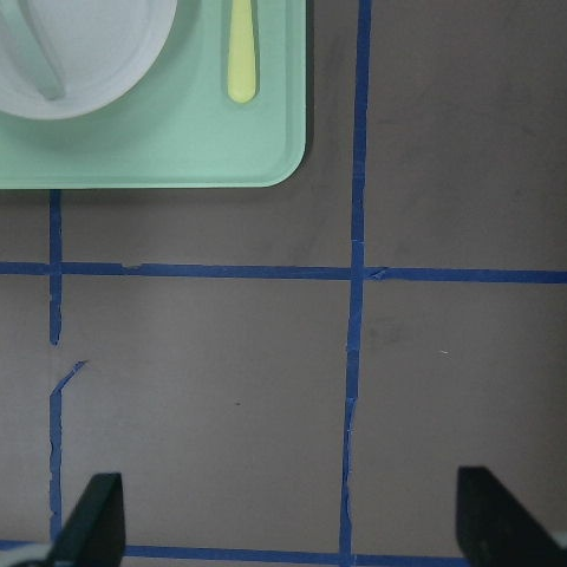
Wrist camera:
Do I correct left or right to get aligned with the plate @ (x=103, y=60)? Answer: Left, as far as I can tell.
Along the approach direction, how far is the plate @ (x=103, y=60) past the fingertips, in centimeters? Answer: Roughly 29.3 cm.
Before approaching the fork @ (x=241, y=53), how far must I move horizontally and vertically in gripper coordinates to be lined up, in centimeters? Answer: To line the gripper up with the fork @ (x=241, y=53) in its own frame, it should move 1.8 cm to the left and 20.9 cm up.
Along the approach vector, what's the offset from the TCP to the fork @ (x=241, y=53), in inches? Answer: About 11.3 in, forward only.
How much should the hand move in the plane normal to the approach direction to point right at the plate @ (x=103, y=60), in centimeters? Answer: It's 12.7 cm to the left and 20.6 cm up.
